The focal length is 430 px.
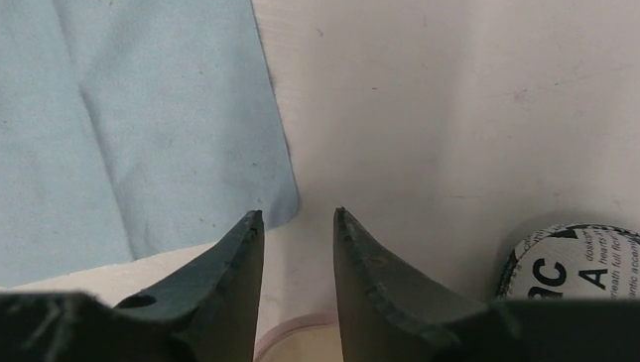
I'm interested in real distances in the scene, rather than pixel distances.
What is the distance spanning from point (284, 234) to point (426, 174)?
2.33 inches

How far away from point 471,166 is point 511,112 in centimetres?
2.4

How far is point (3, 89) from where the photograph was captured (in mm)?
150

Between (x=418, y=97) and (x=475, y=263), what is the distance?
7.0 cm

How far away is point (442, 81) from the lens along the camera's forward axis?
15.6 cm

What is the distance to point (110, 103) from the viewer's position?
153 millimetres

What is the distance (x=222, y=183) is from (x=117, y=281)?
6.0 cm

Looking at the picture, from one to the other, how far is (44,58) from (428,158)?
5.74 inches

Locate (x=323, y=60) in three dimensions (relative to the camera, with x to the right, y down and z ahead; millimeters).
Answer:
(1, -43, 153)

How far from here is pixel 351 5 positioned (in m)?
0.149

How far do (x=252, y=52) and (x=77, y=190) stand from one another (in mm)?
86

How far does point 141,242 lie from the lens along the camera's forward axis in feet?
0.544

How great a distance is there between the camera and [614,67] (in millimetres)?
157

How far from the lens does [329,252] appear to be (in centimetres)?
17.0

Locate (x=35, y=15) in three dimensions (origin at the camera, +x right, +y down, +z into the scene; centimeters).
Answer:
(-10.2, -5.9, 14.5)

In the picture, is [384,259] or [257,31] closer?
[384,259]

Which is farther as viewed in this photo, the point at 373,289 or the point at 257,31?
the point at 257,31

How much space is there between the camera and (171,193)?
162mm

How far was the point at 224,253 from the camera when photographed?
0.100 metres

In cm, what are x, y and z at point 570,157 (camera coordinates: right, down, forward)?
(9.3, -0.9, 16.4)

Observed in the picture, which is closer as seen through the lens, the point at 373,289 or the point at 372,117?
the point at 373,289
